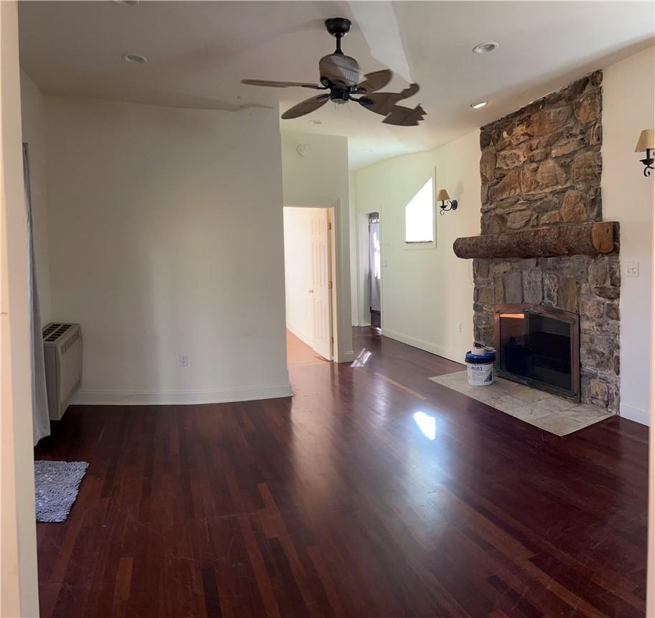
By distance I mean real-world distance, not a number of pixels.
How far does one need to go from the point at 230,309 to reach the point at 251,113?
1833 millimetres

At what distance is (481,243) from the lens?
202 inches

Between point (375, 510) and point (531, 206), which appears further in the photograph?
point (531, 206)

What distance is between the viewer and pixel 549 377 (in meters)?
4.60

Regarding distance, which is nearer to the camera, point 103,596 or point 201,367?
point 103,596

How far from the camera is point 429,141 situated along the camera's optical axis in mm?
5957

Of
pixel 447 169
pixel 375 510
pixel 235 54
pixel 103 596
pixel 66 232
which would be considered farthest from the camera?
pixel 447 169

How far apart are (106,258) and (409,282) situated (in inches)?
163

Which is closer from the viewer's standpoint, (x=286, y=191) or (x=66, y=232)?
(x=66, y=232)

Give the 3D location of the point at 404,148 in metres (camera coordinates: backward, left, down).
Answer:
(-6.42, -1.02, -2.12)

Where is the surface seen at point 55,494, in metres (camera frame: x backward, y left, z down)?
(-2.82, 1.57, 1.07)

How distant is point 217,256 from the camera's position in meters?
4.58

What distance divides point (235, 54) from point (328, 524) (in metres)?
3.02

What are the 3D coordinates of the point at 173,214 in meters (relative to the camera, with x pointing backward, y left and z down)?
(-4.48, 1.42, -0.87)

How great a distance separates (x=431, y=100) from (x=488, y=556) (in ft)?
12.1

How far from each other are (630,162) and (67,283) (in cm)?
476

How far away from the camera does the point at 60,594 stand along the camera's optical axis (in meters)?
1.99

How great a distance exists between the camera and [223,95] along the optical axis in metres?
4.09

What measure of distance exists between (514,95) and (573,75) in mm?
509

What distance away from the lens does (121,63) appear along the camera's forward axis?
346 centimetres

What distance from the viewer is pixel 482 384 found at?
4.91 meters

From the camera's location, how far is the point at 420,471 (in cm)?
308

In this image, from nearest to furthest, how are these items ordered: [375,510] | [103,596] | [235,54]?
1. [103,596]
2. [375,510]
3. [235,54]
